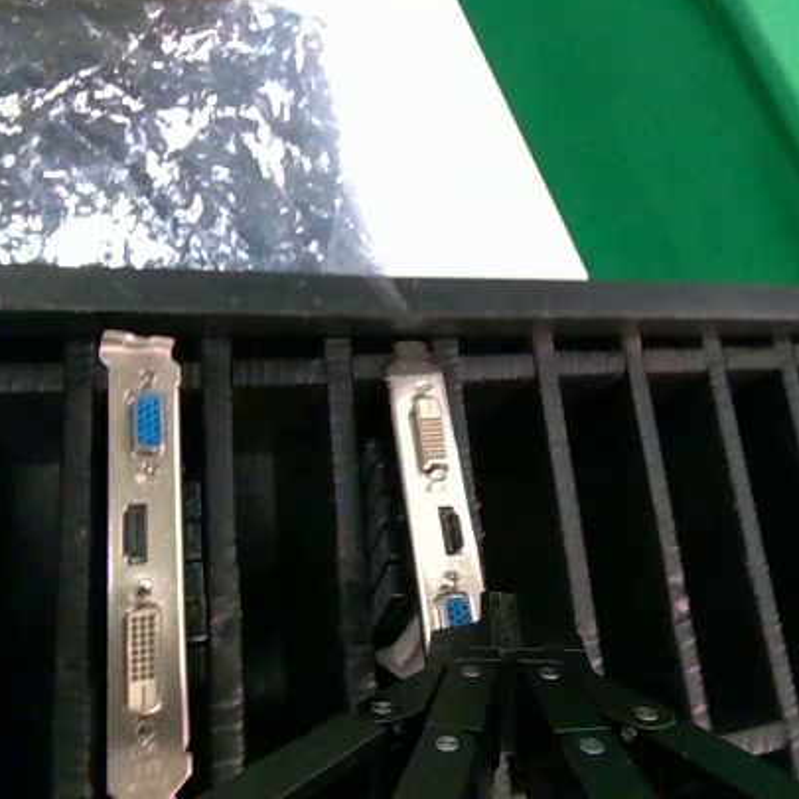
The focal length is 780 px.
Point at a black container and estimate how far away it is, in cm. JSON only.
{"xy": [417, 298], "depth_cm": 24.7}
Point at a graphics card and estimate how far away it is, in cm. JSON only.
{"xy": [429, 494], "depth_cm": 23.2}
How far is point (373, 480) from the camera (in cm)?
24.4
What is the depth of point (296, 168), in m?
0.362
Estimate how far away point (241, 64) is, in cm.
35.7
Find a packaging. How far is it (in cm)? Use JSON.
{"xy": [62, 127], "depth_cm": 30.6}
